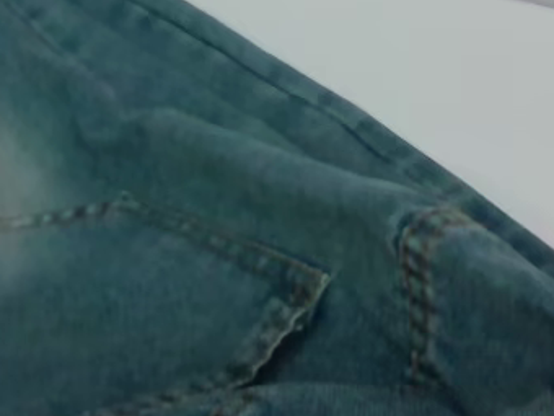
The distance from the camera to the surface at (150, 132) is 369 mm.
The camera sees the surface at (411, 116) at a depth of 375 mm.
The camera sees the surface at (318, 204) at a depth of 338 mm.
